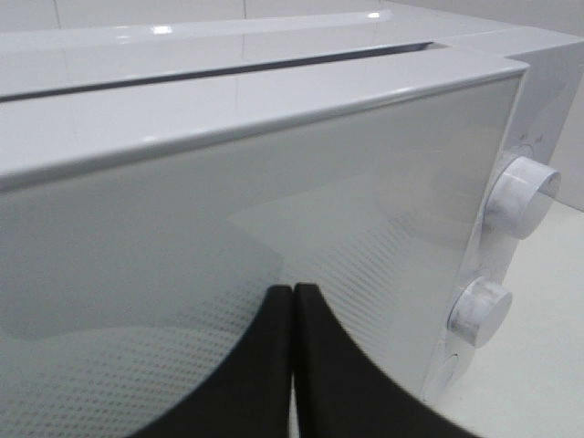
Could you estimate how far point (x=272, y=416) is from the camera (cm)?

The depth is 6.3 cm.

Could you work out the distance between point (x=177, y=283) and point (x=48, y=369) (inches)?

Close to 1.1 in.

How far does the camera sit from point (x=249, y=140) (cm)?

Close to 9.8 cm.

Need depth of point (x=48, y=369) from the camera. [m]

0.087 m, roughly.

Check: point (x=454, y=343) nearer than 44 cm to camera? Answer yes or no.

yes

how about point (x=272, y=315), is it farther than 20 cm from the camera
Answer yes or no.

no

